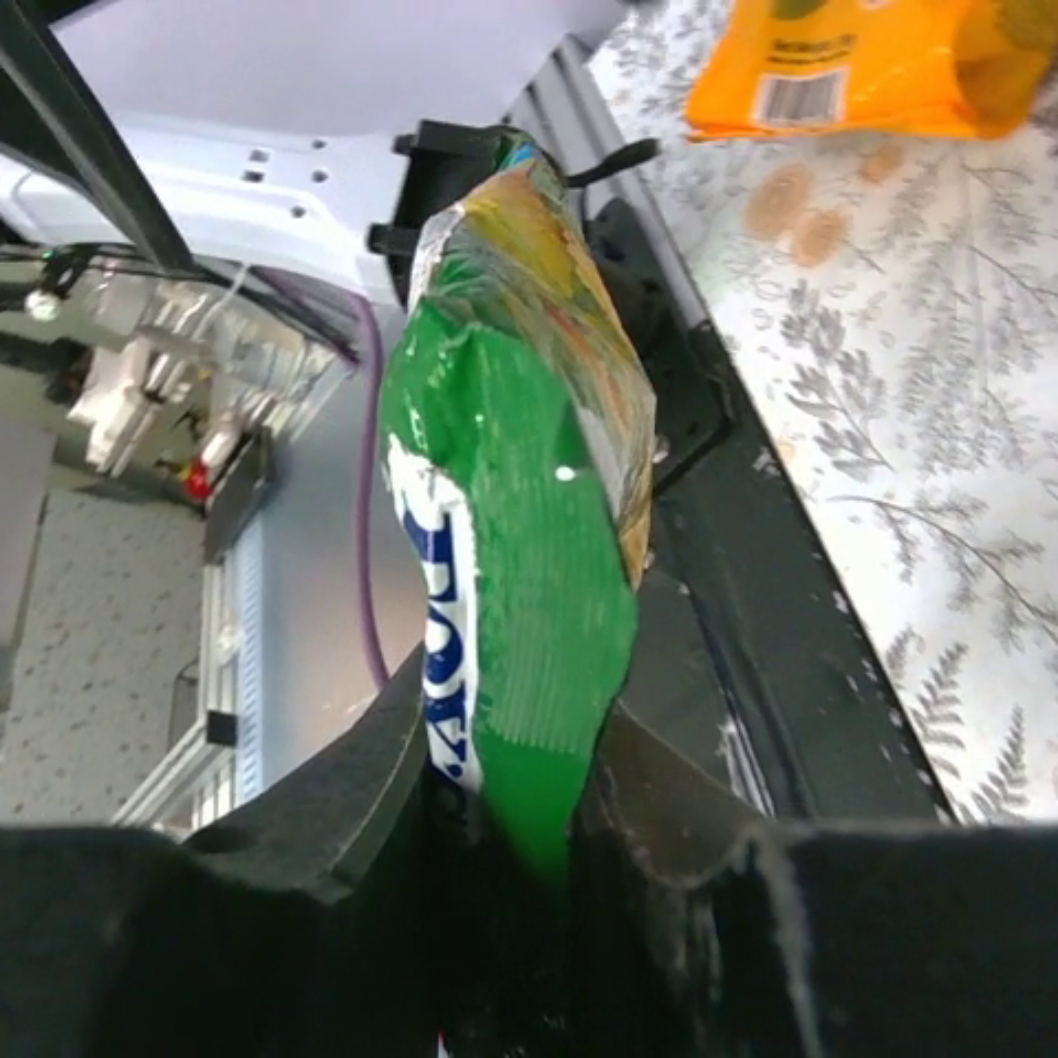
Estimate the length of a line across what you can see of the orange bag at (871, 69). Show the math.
Actual size ≈ 13.4 cm
Edge pixels: (706, 69), (1048, 69)
Size in pixels = 1048 − 706 = 342 px
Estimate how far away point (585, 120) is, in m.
0.62
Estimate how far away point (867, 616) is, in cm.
34.9
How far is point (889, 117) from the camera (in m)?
0.35
